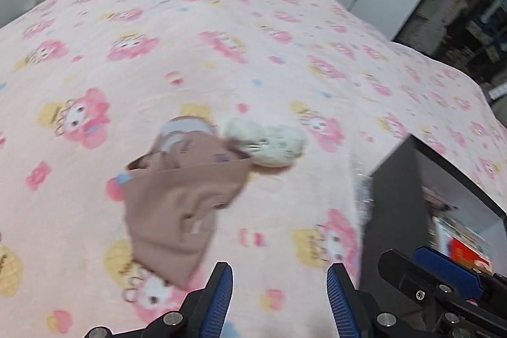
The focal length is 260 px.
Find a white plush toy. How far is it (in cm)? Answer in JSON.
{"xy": [270, 145], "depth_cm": 28.9}
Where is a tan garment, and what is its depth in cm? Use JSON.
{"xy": [173, 193], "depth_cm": 23.5}
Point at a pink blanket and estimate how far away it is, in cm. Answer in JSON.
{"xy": [67, 93], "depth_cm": 22.9}
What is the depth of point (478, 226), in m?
0.400
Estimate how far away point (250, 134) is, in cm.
28.5
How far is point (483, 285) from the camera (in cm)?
12.0
